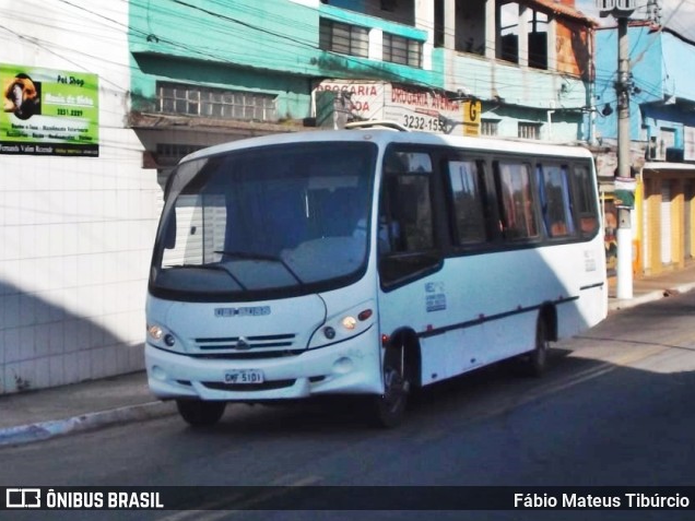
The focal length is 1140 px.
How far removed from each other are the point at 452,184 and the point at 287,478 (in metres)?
4.30

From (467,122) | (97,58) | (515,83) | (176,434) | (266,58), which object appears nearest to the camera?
(176,434)

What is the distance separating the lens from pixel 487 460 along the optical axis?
8.94 metres

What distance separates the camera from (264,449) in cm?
959

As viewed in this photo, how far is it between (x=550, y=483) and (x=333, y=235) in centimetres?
296

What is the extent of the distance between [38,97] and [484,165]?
5170 millimetres

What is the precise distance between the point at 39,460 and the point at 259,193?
2984 millimetres

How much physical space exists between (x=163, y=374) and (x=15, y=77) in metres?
4.68

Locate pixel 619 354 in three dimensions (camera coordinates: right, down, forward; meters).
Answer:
(3.81, 1.32, 15.97)

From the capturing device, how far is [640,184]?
103 ft

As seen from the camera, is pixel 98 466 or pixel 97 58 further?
pixel 97 58

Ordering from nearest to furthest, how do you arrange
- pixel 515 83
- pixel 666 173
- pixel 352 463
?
1. pixel 352 463
2. pixel 515 83
3. pixel 666 173

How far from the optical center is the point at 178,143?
51.0ft

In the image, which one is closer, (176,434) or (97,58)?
(176,434)

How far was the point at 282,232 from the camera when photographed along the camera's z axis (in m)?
9.95

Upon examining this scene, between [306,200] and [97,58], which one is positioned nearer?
[306,200]

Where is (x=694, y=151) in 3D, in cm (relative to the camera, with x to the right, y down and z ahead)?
(1129, -356, 3706)

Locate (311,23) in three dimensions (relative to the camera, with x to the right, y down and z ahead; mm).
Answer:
(-567, -3788, 18187)

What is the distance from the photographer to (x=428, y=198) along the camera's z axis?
36.3 ft

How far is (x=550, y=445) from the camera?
375 inches

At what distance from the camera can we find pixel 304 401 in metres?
9.67

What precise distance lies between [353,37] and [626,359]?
8.13 metres

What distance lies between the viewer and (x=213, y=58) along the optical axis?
16.0 metres
